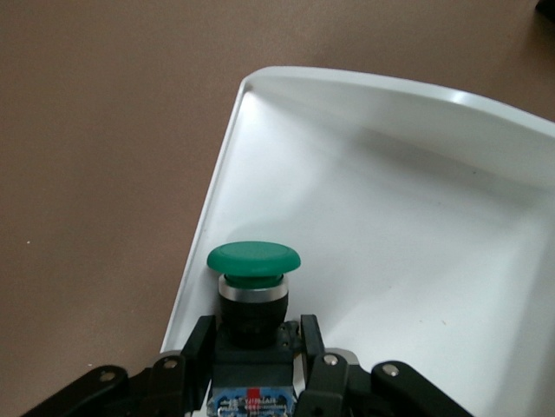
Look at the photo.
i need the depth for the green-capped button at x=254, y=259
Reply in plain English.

Roughly 0.139m from the viewpoint.

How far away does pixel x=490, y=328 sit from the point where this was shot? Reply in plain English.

Depth: 0.183m.

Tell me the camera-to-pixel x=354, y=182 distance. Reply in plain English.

The camera is 0.177m from pixel x=354, y=182.

